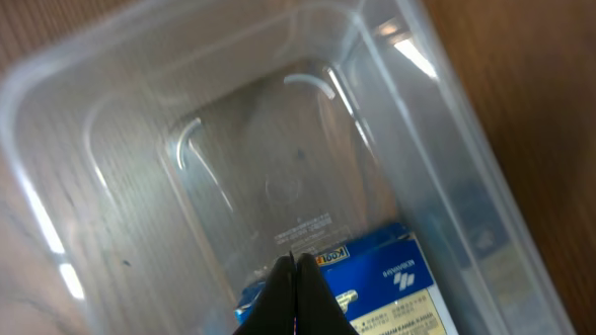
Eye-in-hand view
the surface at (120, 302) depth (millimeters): 200
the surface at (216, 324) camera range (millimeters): 202
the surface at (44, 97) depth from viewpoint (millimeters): 194
